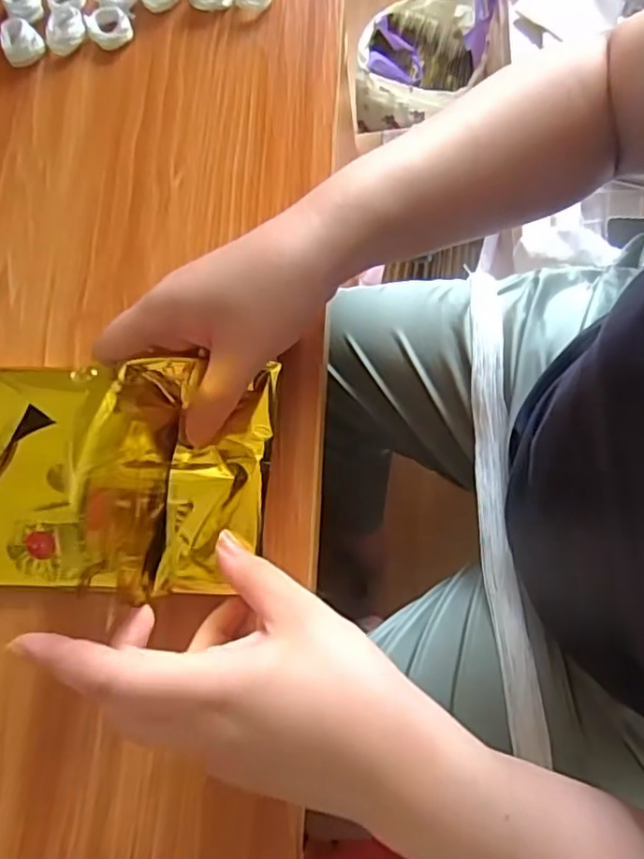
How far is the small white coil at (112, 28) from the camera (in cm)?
42.6
